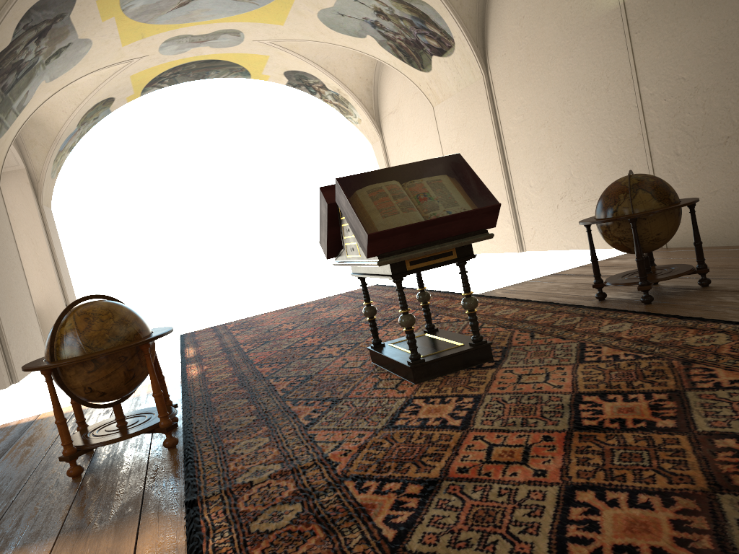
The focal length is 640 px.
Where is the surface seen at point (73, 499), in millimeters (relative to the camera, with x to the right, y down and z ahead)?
(-2218, 1575, 4803)

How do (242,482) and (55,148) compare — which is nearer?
(242,482)

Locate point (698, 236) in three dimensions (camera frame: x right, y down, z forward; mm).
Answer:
(3618, -580, 7028)

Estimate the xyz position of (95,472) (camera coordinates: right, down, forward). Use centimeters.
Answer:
(-228, 152, 533)

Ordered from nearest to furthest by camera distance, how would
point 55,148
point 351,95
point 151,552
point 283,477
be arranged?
point 151,552
point 283,477
point 55,148
point 351,95

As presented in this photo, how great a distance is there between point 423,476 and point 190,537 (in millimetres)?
1370

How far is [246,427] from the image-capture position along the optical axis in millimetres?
5577

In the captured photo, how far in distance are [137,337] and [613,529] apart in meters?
4.18

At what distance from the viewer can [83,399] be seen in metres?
5.52

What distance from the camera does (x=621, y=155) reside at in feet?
36.9

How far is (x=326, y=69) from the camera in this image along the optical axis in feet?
67.1

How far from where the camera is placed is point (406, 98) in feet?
64.1

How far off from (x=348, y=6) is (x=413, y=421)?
531 inches

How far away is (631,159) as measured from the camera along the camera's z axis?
1106cm

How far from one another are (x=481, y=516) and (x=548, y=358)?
2720 mm

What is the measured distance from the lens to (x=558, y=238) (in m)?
13.7

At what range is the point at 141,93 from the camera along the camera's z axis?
2112 centimetres

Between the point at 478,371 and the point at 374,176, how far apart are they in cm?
198

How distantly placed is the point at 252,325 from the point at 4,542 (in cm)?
839

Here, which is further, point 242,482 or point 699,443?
point 242,482

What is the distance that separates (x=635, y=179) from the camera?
23.1 ft

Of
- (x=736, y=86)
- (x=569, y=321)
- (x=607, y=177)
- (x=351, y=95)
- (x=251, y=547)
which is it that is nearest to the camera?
(x=251, y=547)

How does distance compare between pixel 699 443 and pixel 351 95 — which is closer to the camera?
pixel 699 443
